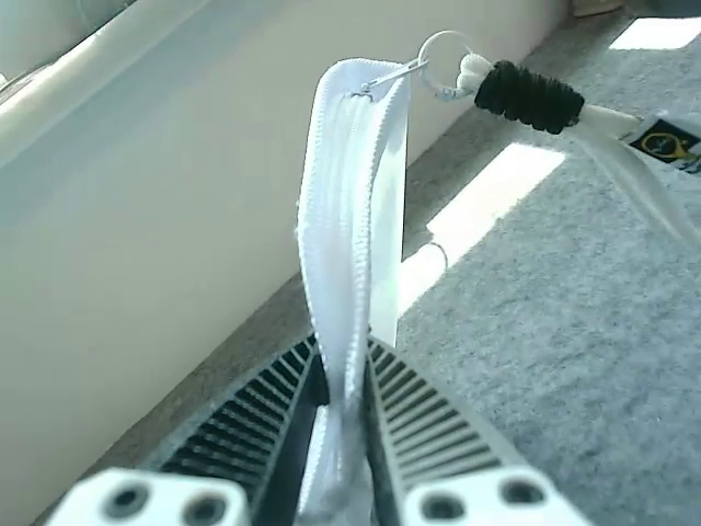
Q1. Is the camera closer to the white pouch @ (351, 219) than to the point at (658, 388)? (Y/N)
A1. Y.

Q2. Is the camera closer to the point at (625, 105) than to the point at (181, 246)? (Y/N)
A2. Y.

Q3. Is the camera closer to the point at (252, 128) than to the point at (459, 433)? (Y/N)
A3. N.

